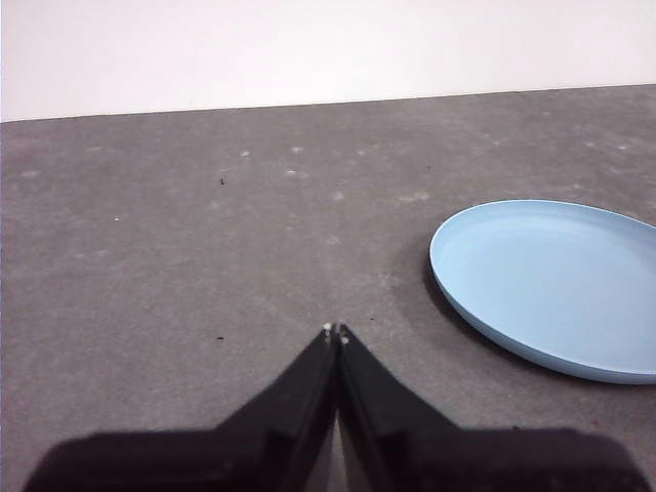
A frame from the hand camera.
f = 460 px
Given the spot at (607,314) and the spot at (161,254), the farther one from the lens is the spot at (161,254).
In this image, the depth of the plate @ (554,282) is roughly 34.9 cm.
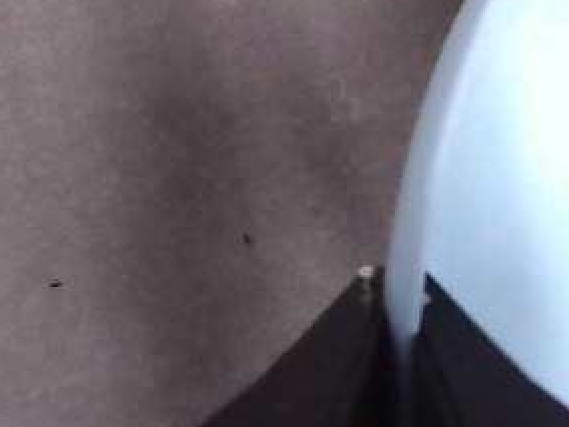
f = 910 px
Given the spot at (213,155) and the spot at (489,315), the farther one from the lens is the spot at (213,155).
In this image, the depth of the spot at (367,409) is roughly 11.0 cm.
